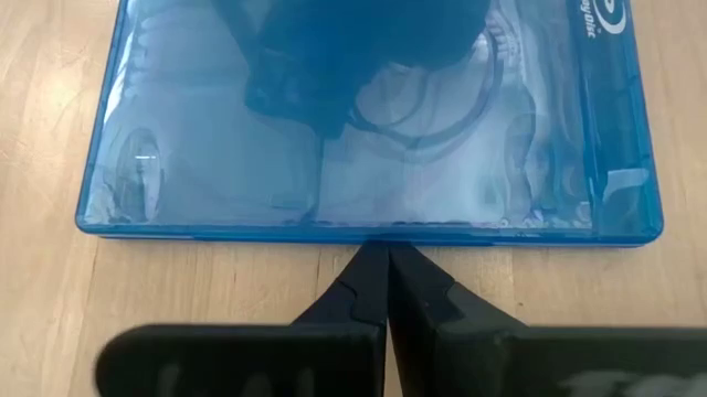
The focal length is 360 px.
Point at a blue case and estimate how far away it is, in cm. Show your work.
Position in the image: (423, 121)
Edge pixels: (96, 122), (646, 122)
Span in the image = 646 - 96 = 550 px
Physical span ≈ 16.7 cm
Distance = focal length · physical span / span in the image = 360 · 16.7 / 550 = 10.9 cm
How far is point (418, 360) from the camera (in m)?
0.07
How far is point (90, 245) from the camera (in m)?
0.12
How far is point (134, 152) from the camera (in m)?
0.12
